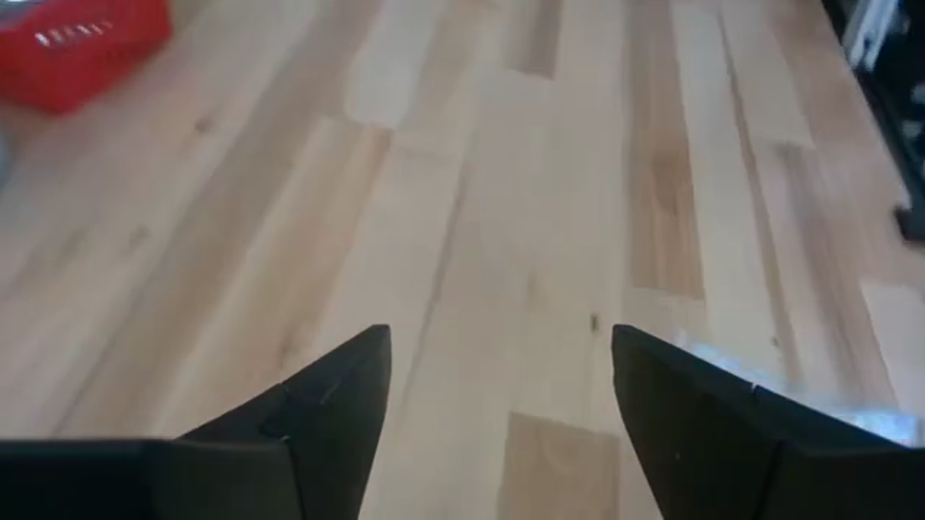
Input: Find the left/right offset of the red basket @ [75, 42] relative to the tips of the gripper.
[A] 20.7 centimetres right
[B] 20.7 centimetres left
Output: B
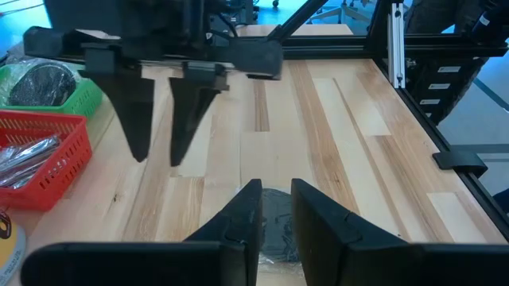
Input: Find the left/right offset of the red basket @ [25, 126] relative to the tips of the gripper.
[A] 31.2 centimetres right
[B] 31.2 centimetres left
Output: B
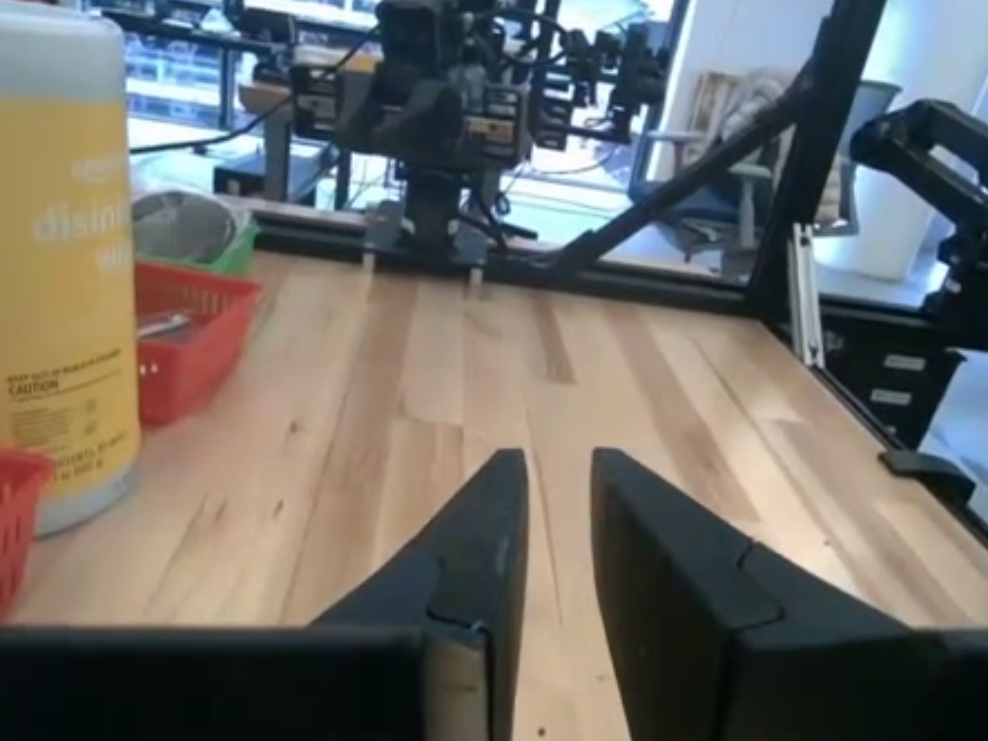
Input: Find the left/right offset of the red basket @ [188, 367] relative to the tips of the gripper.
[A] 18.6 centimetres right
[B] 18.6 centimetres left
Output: B
